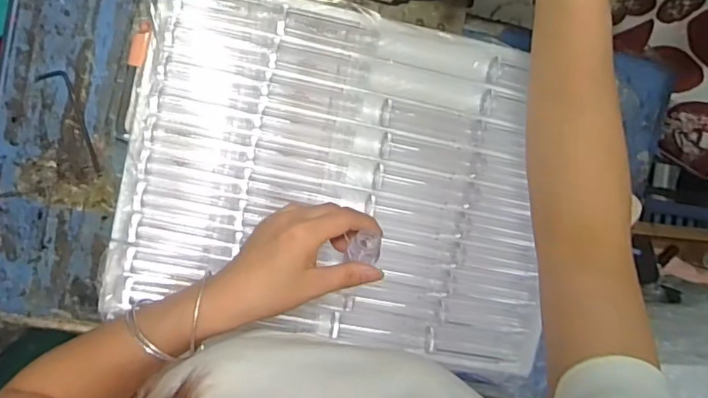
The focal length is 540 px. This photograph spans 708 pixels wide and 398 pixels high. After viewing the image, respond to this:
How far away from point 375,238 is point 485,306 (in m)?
0.18

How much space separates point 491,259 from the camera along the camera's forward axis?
52.2 cm

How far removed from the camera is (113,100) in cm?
50.0

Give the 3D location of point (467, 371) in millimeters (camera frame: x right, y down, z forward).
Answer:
(108, 167, 552)

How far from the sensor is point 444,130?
50.2 centimetres

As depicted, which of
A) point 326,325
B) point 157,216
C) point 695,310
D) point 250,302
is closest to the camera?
point 250,302

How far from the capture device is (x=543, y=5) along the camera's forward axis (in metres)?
0.36

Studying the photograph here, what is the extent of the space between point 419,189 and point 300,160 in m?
0.11

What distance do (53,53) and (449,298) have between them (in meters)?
0.44

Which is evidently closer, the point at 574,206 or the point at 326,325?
the point at 574,206

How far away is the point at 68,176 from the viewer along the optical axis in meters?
0.50

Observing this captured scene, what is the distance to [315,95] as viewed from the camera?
1.569ft

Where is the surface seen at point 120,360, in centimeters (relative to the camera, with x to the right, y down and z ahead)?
(-17.5, 12.0, 39.7)

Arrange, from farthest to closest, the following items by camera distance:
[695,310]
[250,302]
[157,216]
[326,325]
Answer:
1. [695,310]
2. [326,325]
3. [157,216]
4. [250,302]

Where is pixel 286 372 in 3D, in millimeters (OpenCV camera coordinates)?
(-37, 92, 292)

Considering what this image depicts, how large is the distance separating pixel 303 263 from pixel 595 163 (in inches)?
8.16

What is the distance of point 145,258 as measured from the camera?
1.530ft

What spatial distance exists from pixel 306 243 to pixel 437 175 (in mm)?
179

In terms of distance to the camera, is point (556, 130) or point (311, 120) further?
point (311, 120)

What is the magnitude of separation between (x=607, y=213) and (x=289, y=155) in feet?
0.82

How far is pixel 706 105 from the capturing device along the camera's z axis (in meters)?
0.63

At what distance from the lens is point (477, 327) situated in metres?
0.54

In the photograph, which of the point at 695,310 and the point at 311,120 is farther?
the point at 695,310
